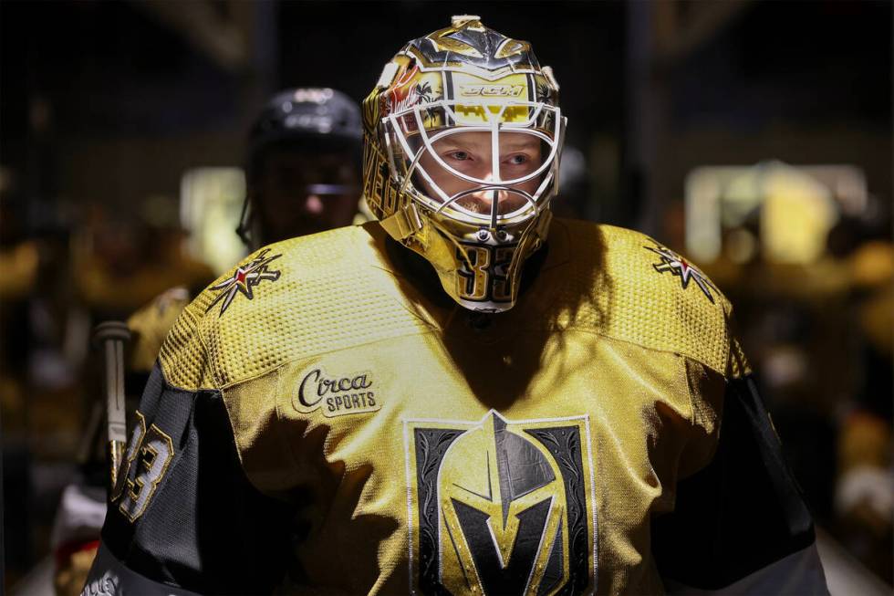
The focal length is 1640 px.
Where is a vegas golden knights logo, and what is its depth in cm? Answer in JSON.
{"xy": [501, 507], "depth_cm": 174.6}
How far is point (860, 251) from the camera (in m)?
3.404
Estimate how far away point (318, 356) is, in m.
1.801
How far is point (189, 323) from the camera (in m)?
1.886
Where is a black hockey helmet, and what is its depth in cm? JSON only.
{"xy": [300, 132], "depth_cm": 248.9}
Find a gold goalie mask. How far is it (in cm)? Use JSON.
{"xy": [464, 158], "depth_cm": 180.6}
